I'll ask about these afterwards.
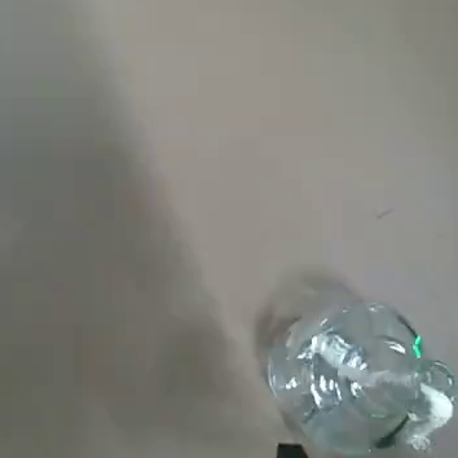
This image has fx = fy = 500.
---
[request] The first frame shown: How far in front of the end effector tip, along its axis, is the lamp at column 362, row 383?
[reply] Approx. 9.2 centimetres.
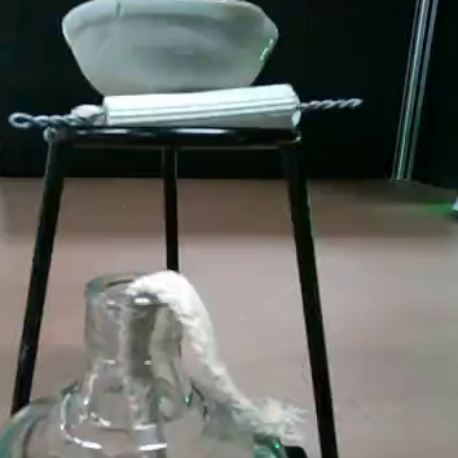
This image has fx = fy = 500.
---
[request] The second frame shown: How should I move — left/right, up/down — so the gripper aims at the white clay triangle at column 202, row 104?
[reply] Needs 2.0 centimetres to the right and 10.2 centimetres up to point at the white clay triangle at column 202, row 104.
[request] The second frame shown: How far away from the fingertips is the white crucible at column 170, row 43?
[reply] My estimate: 11.8 centimetres.
